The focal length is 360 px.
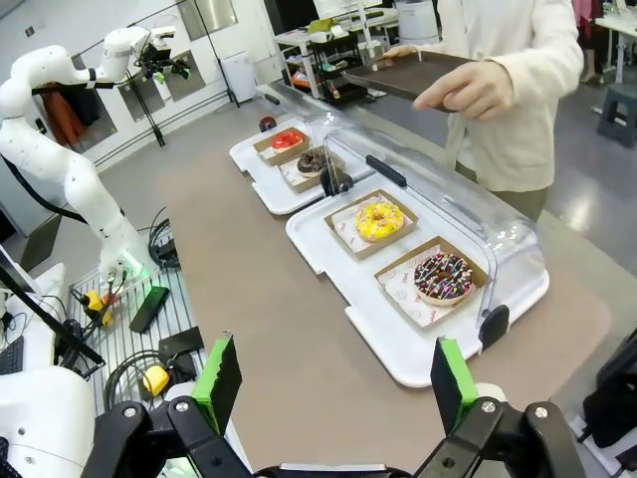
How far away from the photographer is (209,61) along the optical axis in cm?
385.3

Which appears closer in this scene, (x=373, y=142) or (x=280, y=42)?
(x=373, y=142)

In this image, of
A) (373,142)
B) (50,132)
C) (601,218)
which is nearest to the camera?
(373,142)

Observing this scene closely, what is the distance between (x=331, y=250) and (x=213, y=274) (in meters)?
0.26

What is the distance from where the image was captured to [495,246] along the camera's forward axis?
388 mm

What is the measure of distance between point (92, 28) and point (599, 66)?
5275 mm

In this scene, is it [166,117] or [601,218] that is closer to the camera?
[601,218]

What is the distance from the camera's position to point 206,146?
3.49m

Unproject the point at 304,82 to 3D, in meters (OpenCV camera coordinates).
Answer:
(-0.165, -1.762, 3.526)

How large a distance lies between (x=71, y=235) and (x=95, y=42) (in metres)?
2.12

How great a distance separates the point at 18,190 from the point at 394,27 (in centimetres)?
470.0

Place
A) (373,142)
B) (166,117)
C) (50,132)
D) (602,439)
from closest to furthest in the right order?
(602,439) → (373,142) → (50,132) → (166,117)

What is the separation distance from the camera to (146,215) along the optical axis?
2827mm

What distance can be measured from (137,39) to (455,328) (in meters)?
1.10

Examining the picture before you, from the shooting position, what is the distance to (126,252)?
3.300ft

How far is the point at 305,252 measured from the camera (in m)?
0.69

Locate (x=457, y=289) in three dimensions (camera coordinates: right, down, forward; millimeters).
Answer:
(213, 62, 528)

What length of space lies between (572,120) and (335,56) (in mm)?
2261

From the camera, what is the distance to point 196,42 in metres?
3.64

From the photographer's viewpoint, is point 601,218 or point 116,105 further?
point 116,105

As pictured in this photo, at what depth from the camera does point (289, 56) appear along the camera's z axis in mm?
3675

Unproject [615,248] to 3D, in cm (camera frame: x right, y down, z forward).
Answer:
(152.6, -0.5, 141.2)

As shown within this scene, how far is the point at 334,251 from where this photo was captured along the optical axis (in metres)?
0.70
